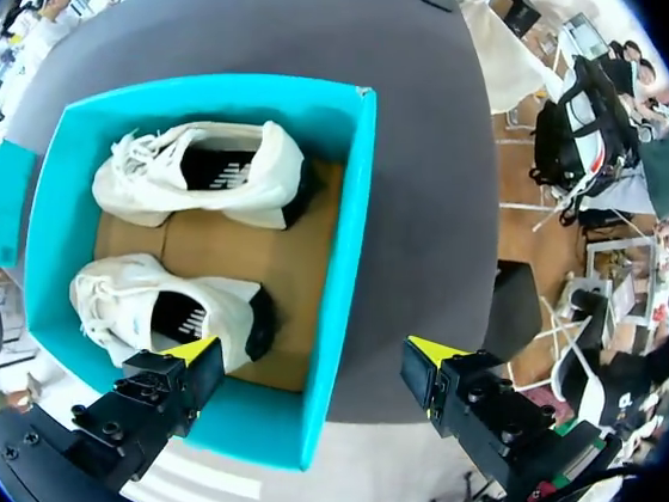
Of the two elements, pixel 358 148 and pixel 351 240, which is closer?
pixel 351 240

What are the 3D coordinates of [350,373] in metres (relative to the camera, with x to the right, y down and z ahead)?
(0.022, 0.152, 0.288)

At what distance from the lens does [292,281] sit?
28.1 centimetres

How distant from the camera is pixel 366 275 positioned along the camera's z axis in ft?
0.969

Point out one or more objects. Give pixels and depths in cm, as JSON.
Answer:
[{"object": "shoebox", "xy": [353, 226], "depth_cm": 15.4}]

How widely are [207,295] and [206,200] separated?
0.266 ft

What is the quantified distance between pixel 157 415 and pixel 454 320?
0.335 m

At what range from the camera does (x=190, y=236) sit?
273 millimetres

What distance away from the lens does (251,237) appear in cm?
28.0

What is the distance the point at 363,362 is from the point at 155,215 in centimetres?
31.1

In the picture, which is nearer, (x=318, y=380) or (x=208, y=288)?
(x=318, y=380)

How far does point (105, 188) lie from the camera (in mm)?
200

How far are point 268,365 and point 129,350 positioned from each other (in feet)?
0.525

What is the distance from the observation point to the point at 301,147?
266mm

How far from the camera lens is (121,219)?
0.263 m

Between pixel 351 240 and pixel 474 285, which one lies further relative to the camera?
pixel 474 285

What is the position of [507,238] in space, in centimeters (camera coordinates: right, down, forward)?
(92.9, -6.0, 112.6)

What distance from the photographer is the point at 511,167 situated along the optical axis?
114.2 cm
